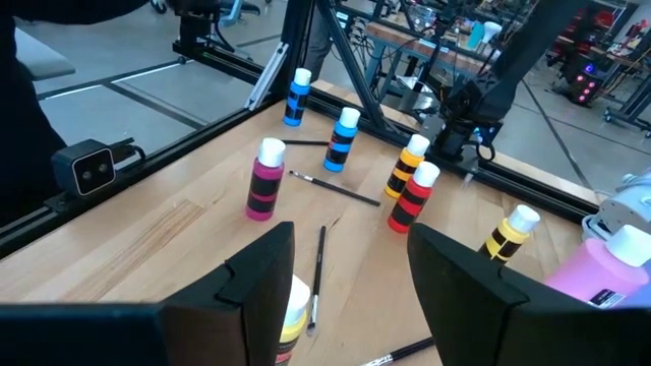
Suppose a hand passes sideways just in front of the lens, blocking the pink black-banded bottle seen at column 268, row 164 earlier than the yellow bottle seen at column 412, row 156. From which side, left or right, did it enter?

left

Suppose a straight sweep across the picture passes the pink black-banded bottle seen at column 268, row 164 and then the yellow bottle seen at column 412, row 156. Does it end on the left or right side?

right

